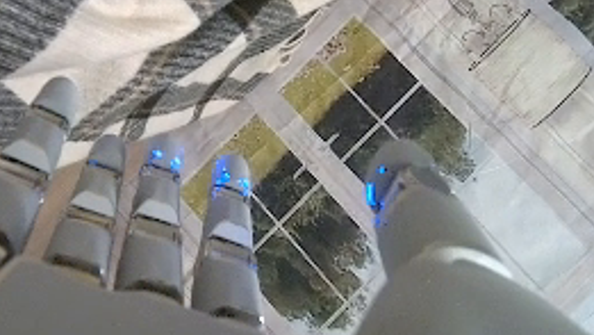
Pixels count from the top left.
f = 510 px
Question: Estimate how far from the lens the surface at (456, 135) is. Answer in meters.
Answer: 0.734 meters

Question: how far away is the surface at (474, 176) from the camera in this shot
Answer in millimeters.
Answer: 729 millimeters

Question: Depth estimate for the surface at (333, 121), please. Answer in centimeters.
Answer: 72.4 centimeters

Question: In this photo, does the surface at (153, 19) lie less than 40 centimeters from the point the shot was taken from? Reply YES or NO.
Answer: YES

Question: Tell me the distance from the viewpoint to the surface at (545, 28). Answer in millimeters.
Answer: 764 millimeters

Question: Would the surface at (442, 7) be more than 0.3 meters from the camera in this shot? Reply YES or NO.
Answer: YES

